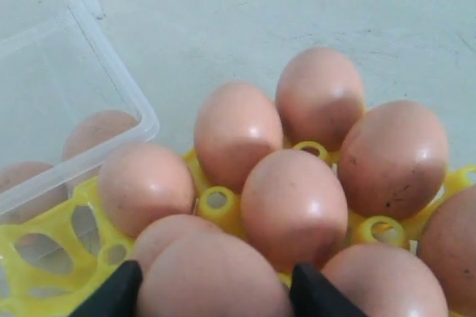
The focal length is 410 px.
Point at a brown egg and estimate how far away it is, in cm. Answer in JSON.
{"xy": [238, 126], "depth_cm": 17.7}
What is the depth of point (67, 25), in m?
0.38
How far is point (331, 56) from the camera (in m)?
0.19
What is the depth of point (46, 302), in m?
0.18
